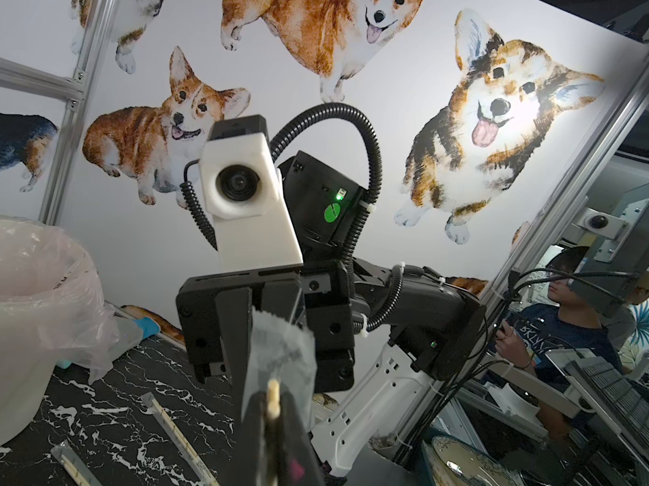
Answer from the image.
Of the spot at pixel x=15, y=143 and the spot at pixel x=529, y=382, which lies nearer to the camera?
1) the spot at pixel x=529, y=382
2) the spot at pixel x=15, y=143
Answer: 2)
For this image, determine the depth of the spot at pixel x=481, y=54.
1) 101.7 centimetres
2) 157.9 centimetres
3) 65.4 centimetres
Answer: 3)
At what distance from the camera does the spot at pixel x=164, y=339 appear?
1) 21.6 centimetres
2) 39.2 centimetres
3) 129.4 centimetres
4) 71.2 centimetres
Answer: 4)
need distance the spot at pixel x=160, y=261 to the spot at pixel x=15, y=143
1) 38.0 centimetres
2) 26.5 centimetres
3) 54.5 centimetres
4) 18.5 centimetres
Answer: 1)
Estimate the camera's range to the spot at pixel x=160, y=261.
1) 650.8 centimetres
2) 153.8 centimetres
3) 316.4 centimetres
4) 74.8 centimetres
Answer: 4)
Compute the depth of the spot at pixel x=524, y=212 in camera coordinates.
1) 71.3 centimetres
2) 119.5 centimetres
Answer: 1)
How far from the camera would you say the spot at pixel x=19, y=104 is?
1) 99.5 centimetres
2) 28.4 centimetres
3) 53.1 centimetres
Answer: 3)
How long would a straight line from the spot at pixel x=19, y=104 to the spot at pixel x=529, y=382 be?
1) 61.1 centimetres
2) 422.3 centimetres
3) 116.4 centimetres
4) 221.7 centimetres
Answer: 3)
